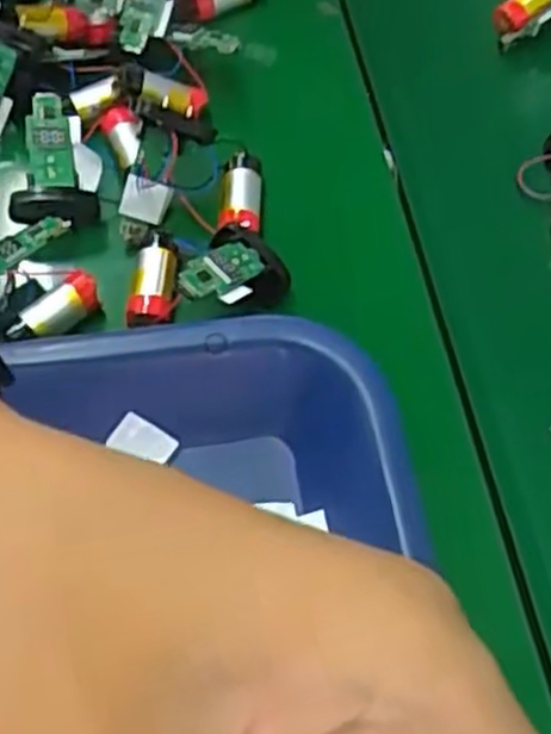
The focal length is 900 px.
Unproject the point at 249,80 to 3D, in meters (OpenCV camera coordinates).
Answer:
(-0.012, -0.131, 0.410)

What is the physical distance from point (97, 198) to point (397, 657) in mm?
255

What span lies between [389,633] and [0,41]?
303 millimetres

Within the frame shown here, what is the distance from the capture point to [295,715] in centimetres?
12.3

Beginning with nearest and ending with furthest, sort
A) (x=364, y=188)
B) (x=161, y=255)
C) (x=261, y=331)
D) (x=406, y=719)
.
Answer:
(x=406, y=719)
(x=261, y=331)
(x=161, y=255)
(x=364, y=188)

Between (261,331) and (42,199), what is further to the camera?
(42,199)

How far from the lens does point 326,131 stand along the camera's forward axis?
1.419 ft

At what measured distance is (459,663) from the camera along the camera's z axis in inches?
4.83

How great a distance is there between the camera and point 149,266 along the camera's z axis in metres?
0.32

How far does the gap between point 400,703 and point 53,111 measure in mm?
288

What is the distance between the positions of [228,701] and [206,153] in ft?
0.85

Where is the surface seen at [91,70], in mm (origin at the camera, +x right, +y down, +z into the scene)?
(-76, -121, 368)

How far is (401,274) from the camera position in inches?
18.70

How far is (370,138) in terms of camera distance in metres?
0.44

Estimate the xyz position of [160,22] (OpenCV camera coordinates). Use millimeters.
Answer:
(-47, -141, 367)

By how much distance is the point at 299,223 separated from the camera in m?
0.46

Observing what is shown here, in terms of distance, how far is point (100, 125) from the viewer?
35.8cm

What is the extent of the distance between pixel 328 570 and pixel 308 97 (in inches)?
13.05

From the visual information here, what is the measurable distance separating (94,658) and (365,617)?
3.6 cm

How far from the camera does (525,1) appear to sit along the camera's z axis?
405 mm

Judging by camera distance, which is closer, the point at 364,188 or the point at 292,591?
the point at 292,591

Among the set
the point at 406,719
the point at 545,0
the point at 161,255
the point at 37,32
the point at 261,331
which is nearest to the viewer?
the point at 406,719

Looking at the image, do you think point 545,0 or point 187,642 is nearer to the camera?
point 187,642
